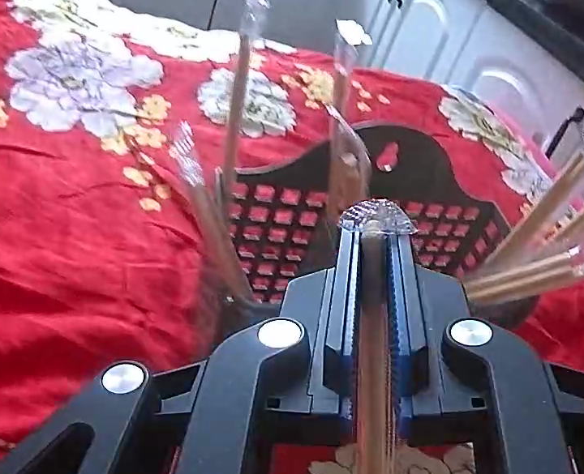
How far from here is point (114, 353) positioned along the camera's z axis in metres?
0.281

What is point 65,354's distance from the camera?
26.9 centimetres

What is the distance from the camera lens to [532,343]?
36.8cm

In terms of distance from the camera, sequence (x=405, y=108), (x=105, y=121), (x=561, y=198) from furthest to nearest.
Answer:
(x=405, y=108) → (x=105, y=121) → (x=561, y=198)

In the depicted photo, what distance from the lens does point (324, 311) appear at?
0.096 metres

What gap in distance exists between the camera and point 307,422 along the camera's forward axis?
0.259 feet

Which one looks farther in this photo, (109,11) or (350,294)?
(109,11)

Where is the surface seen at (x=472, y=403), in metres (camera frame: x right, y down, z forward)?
(0.028, 0.029, 0.076)

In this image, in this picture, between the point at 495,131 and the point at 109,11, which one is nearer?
the point at 109,11

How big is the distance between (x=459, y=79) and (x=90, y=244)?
87.5 cm

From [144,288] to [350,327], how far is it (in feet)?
0.819

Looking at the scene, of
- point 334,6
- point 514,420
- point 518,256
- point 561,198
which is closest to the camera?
point 514,420

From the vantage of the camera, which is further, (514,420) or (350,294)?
(350,294)

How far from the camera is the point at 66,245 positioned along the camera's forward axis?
32.2cm

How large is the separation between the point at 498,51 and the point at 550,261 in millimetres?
791

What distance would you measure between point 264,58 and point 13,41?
303 millimetres

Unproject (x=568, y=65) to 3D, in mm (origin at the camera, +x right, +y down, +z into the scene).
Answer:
(441, -261, 677)

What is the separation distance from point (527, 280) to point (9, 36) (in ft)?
1.725

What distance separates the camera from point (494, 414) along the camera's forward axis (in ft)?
0.221

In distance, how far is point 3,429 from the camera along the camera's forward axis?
225 millimetres

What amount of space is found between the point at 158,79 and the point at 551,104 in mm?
620

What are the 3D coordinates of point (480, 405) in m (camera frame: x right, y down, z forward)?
(0.029, 0.029, 0.075)

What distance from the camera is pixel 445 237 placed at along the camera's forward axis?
31.2 cm
